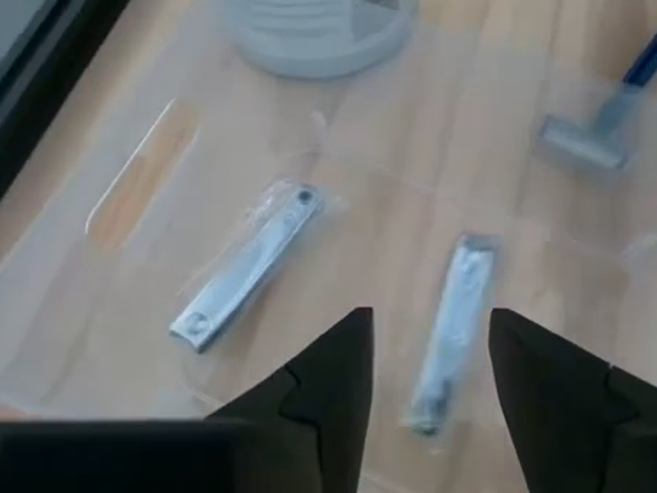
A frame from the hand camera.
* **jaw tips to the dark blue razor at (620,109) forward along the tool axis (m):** 0.14
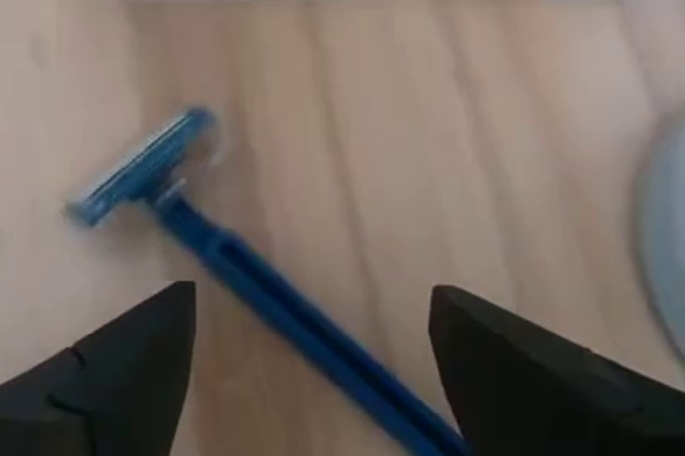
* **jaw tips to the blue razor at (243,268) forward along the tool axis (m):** 0.02
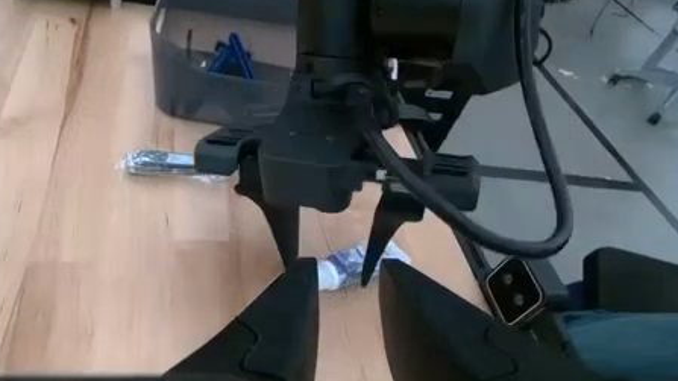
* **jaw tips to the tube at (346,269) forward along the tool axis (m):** 0.22
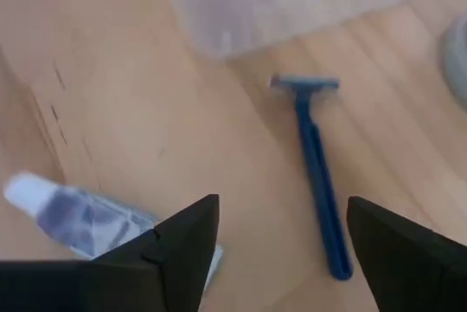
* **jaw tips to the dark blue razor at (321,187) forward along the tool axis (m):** 0.04
